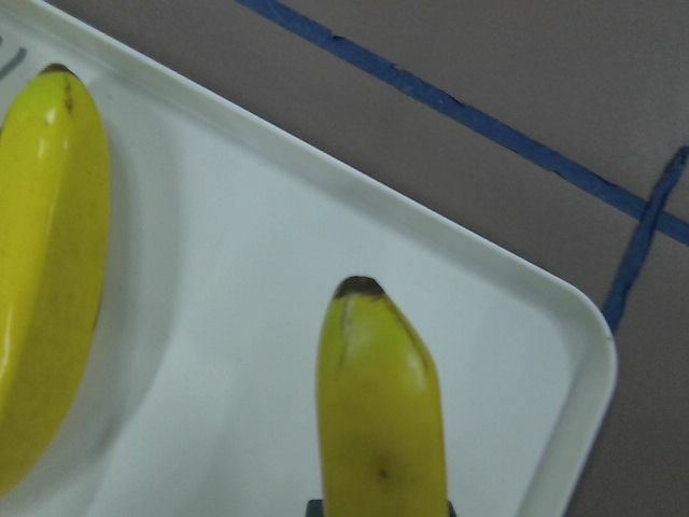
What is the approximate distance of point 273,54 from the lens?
0.224 meters

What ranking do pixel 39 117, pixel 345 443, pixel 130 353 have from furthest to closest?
pixel 130 353 > pixel 39 117 > pixel 345 443

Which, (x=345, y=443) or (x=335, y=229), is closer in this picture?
(x=345, y=443)

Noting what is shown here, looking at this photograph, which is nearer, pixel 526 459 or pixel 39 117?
pixel 39 117

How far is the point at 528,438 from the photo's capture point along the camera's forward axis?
20.8 centimetres

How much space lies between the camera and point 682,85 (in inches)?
9.20

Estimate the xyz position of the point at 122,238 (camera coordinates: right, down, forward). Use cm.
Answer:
(-9.3, -1.0, 21.0)

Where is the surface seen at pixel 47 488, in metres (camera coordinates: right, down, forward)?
(-0.117, 0.090, 0.197)

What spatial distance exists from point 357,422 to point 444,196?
129mm

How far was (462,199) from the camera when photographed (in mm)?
221

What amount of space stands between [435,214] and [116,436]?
0.158 m

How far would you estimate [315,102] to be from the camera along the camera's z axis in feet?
0.730

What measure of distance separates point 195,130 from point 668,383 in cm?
23.3

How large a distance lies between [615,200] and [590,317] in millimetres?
57

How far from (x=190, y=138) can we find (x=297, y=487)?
152mm

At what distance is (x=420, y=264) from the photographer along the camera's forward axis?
8.46 inches

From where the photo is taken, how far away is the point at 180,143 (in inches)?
8.48

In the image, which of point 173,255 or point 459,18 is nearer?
point 173,255

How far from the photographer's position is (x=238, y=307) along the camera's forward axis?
0.685 feet

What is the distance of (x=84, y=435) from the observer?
0.655 ft

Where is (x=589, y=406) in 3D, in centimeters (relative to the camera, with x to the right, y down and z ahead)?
(10.1, 6.0, 20.7)

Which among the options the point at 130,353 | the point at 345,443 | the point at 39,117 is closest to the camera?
the point at 345,443

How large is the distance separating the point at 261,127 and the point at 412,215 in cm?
7.4
